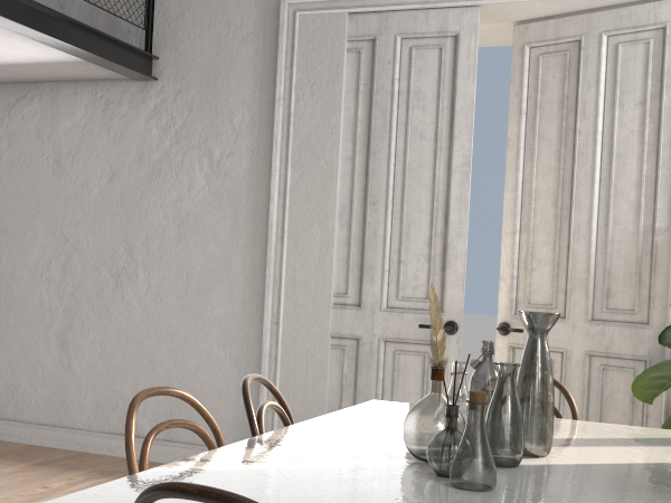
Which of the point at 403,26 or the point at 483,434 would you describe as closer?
the point at 483,434

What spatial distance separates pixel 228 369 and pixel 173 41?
212 centimetres

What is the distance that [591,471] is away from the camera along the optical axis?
2489 millimetres

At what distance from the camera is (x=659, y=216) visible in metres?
5.37

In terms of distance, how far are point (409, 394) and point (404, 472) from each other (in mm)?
3491

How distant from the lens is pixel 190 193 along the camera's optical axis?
20.5 feet

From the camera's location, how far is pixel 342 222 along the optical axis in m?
5.96

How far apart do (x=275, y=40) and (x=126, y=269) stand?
175 centimetres

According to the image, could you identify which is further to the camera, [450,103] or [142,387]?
[142,387]

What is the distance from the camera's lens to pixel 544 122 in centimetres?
590

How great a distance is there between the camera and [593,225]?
563 cm

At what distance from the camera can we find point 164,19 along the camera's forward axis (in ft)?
20.9

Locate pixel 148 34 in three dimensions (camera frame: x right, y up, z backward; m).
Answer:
(-1.19, 1.38, -6.29)

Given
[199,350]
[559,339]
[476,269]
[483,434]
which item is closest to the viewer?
[483,434]

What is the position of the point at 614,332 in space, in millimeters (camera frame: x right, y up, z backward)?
(1515, -443, -5501)

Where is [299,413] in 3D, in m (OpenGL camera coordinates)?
(-0.22, -0.97, -5.95)

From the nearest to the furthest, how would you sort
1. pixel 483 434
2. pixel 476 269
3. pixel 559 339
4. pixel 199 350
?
pixel 483 434 → pixel 559 339 → pixel 199 350 → pixel 476 269

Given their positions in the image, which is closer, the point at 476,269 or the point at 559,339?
the point at 559,339

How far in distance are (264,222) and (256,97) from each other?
78cm

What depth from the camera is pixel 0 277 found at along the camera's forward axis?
22.1 feet

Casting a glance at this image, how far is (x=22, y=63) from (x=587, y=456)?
4588mm

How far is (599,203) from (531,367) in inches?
125

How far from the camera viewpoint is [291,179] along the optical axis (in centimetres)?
604
